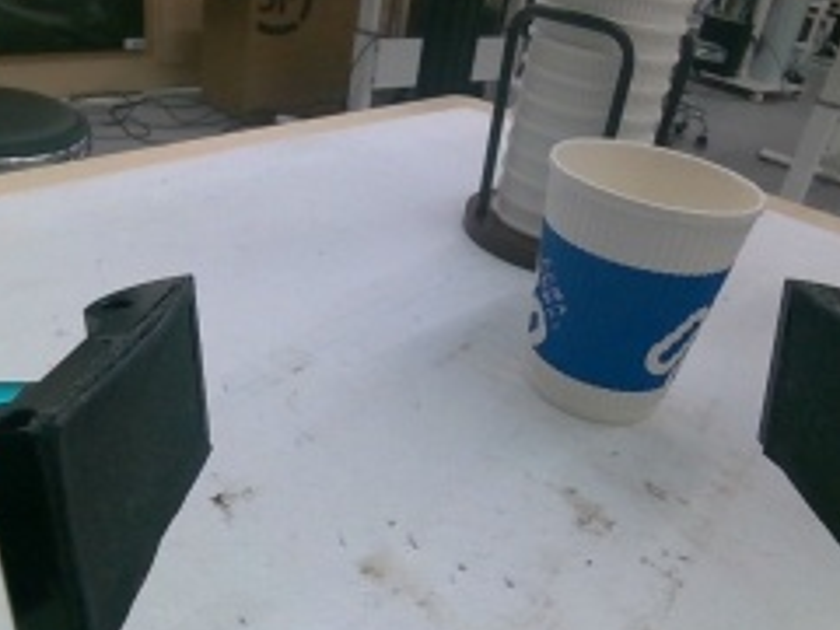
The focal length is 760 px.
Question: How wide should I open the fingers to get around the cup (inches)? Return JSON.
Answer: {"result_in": 2.5}

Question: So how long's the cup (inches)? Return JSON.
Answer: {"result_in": 4.4}

